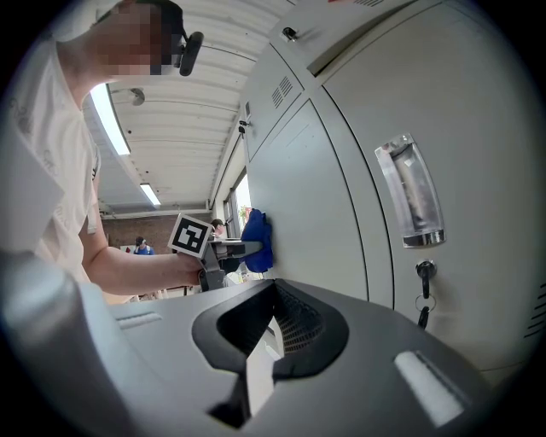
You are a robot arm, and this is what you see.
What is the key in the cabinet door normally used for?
Locking and unlocking the door
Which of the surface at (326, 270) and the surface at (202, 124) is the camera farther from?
The surface at (202, 124).
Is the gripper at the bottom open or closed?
The gripper is open, with a gap between its jaws.
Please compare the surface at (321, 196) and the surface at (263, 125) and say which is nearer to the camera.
The surface at (321, 196).
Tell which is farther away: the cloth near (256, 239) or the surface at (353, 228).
The cloth near (256, 239).
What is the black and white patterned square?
It is a printed fiducial marker tag.
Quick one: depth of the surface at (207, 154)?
2.193m.
